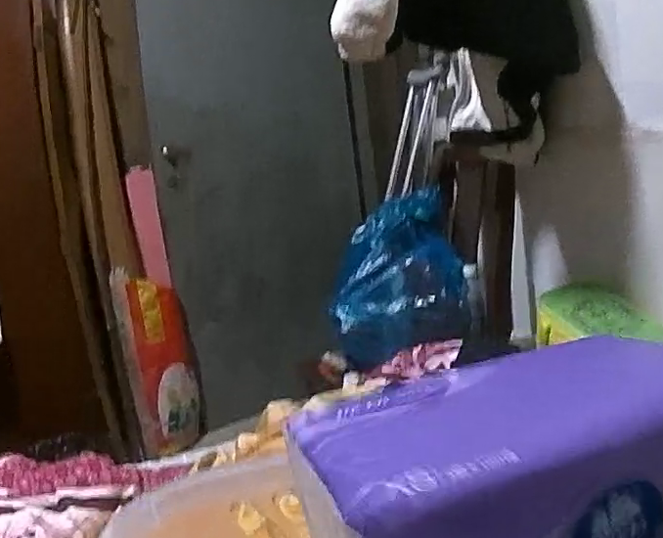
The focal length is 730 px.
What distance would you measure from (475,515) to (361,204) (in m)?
2.565

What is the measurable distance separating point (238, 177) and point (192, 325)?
53.1 cm

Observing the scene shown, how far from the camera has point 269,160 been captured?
2.564 m

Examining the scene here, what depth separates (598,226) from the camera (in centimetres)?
130.2

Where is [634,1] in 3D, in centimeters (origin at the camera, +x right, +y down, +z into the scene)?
(47.5, -46.7, 109.0)

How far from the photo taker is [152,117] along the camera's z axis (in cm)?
241.8

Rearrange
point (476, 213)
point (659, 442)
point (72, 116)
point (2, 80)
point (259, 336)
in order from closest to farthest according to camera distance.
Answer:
point (659, 442) → point (476, 213) → point (2, 80) → point (72, 116) → point (259, 336)

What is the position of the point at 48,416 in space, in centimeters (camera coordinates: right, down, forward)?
(-90.6, 42.0, 215.2)

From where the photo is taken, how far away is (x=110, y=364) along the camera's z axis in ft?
7.649

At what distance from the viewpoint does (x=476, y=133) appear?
4.617 ft

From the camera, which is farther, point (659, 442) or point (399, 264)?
point (399, 264)

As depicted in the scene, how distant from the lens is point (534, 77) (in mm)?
1280

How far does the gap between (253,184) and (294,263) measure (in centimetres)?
32.2

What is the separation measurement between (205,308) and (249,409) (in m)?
0.396

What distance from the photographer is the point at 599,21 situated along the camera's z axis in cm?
119.1

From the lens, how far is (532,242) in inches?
60.88

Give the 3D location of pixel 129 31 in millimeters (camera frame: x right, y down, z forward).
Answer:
(-722, -838, 2397)

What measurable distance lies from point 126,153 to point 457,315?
151.4 centimetres

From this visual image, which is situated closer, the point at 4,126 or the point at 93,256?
the point at 4,126

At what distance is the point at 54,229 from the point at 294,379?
1.037 metres

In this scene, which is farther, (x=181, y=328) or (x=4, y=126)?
(x=181, y=328)

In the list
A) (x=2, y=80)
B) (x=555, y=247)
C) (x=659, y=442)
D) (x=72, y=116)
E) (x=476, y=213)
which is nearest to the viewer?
(x=659, y=442)

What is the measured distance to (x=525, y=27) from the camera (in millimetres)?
1199
